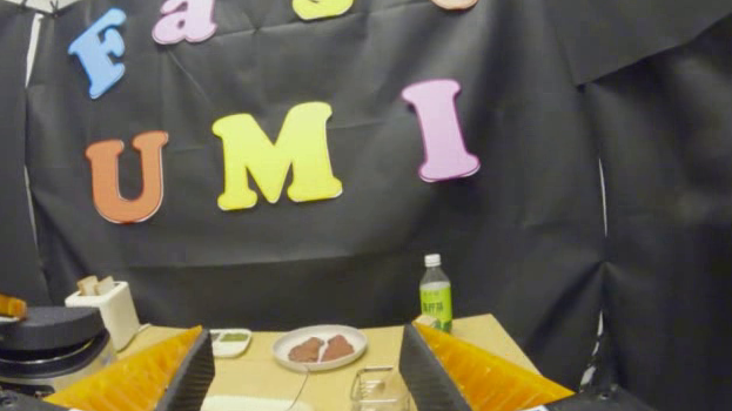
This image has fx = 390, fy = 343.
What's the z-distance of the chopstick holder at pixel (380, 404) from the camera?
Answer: 44.9 centimeters
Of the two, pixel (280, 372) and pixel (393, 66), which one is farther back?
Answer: pixel (393, 66)
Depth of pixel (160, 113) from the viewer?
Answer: 101.9 centimeters
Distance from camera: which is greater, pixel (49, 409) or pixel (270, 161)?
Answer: pixel (270, 161)
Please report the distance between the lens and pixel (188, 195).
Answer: 101.9 centimeters
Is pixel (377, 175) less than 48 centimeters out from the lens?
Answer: no
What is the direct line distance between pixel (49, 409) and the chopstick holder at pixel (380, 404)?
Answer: 46.9 centimeters
